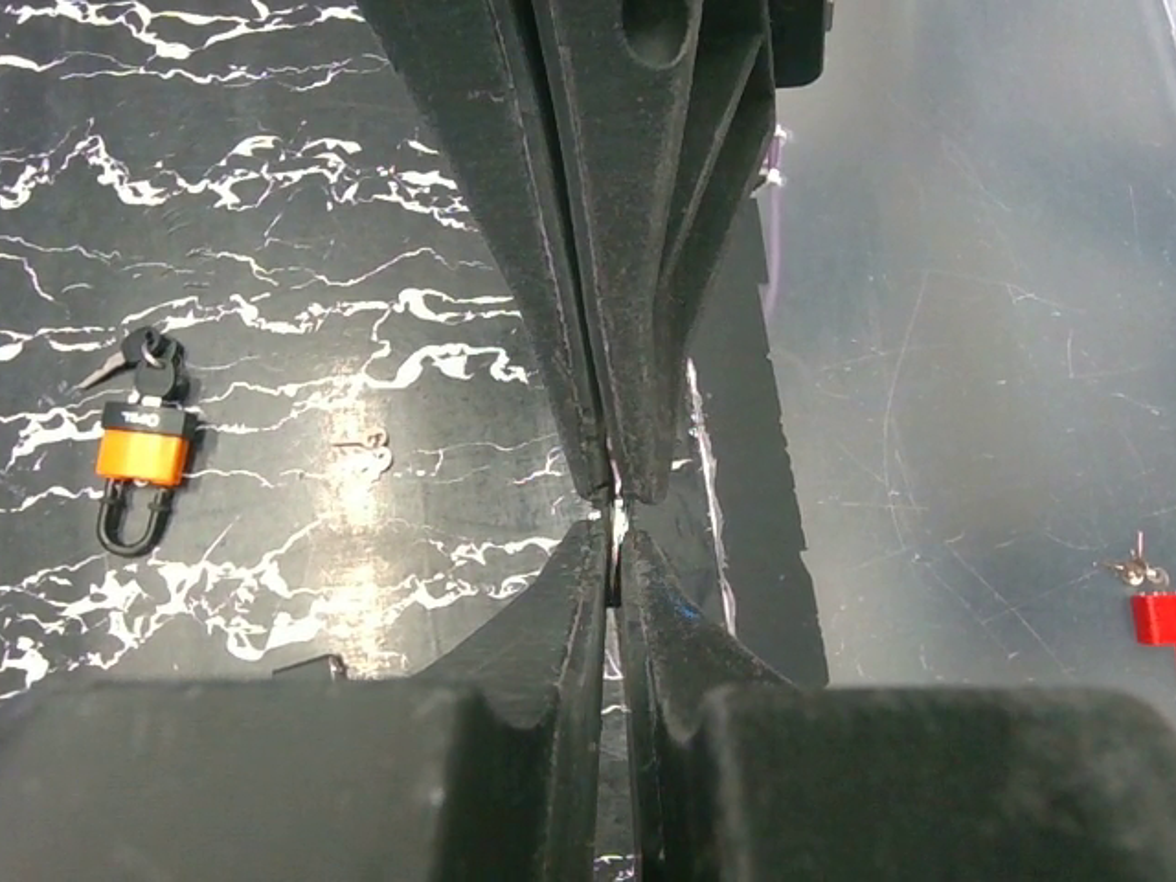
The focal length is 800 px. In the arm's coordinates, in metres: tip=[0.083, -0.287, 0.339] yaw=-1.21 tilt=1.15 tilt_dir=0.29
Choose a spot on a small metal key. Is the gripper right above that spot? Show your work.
Small metal key: at (142, 344)
Going straight down, the gripper lands at: (535, 626)
Offset right in the picture ≈ -0.232 m
Offset up in the picture ≈ 0.157 m
Picture right, in the arm's axes = (cos(yaw), sin(yaw)) = (cos(-1.21), sin(-1.21)) = (0.353, -0.936)
Picture up, in the arm's axes = (-sin(yaw), cos(yaw)) = (0.936, 0.353)
Move = offset right * picture right + offset up * picture up = -0.232 * (0.353, -0.936) + 0.157 * (0.936, 0.353) = (0.065, 0.273) m
Target = tip + move = (0.083, -0.287) + (0.065, 0.273) = (0.148, -0.014) m
Length of the move = sqrt(0.065^2 + 0.273^2) = 0.281 m
Lined up (within 0.02 m)? 0.281 >= 0.02, so no
